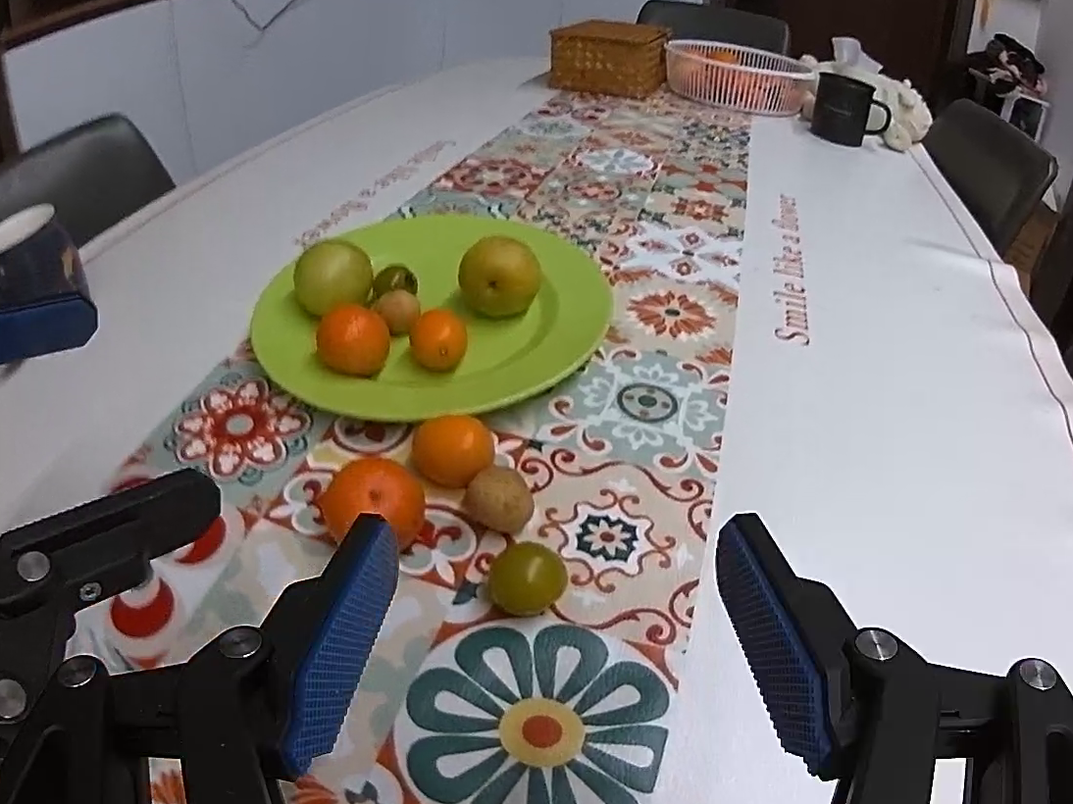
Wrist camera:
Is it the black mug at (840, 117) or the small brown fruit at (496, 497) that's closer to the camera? Of the black mug at (840, 117) and the small brown fruit at (496, 497), the shallower in depth is the small brown fruit.
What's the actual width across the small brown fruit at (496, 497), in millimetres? The width of the small brown fruit at (496, 497) is 28 mm.
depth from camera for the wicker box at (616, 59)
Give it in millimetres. The distance from the camera to the wicker box at (616, 59) is 828 mm.
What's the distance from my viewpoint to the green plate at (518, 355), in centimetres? From where the picture was taken, the green plate at (518, 355) is about 33.2 cm away.
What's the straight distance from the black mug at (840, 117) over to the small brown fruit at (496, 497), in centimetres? The direct distance between the black mug at (840, 117) and the small brown fruit at (496, 497) works out to 77.7 cm.
